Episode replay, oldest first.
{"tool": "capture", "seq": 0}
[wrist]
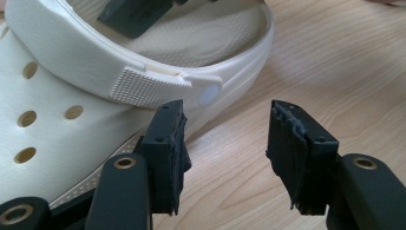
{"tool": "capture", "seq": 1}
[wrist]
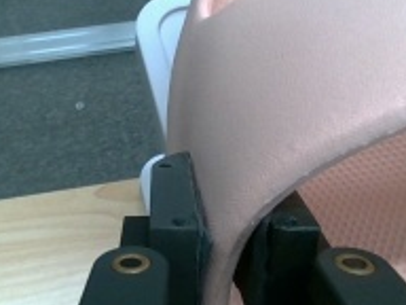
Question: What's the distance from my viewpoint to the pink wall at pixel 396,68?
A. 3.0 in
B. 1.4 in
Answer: A. 3.0 in

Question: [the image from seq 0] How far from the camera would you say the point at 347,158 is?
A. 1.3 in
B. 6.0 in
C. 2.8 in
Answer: C. 2.8 in

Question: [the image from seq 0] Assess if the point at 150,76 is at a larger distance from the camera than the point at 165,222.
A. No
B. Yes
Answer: A. No

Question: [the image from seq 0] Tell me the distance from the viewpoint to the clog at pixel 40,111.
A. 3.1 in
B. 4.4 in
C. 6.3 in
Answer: B. 4.4 in

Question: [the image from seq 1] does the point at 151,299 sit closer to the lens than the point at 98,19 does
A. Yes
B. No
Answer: A. Yes

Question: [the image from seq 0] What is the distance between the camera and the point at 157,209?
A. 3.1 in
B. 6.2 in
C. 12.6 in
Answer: A. 3.1 in

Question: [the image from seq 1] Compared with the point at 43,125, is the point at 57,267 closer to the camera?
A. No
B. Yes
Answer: B. Yes

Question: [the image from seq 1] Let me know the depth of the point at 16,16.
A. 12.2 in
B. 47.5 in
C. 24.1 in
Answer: B. 47.5 in

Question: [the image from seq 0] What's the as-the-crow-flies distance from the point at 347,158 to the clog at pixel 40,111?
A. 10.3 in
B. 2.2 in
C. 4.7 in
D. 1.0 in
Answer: C. 4.7 in

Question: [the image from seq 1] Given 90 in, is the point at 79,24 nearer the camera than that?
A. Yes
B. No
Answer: A. Yes

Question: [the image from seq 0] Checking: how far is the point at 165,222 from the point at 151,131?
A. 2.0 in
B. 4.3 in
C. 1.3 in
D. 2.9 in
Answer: B. 4.3 in

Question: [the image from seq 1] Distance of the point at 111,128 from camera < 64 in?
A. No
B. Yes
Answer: B. Yes

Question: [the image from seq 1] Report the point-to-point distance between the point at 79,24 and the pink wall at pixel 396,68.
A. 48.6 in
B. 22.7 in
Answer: A. 48.6 in

